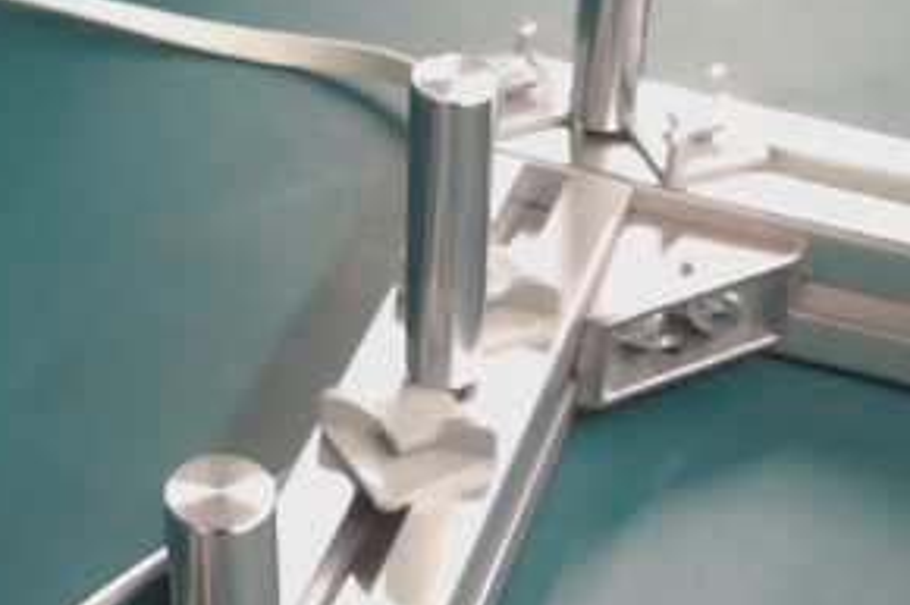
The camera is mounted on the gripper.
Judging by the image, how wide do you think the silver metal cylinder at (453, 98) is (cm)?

1.1 cm

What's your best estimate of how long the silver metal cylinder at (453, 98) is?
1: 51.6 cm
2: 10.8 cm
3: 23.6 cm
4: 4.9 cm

4

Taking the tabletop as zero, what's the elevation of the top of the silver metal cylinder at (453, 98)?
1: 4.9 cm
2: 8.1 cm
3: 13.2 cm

2

